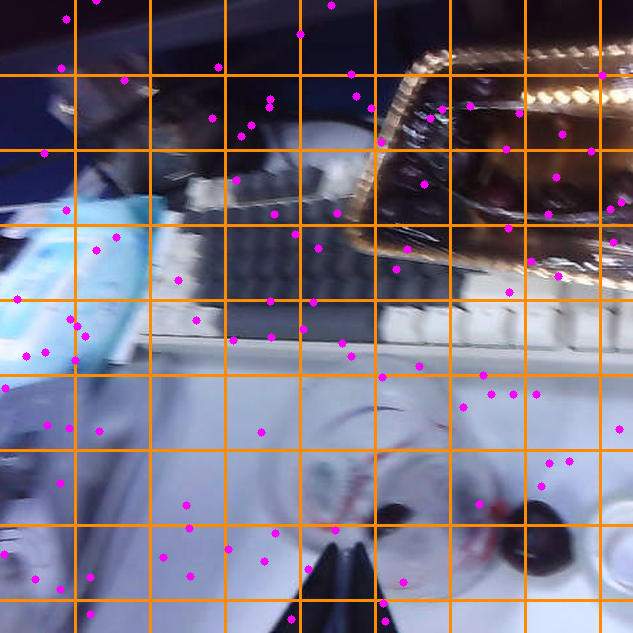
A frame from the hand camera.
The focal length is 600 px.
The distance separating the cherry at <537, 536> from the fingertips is 0.174 m.
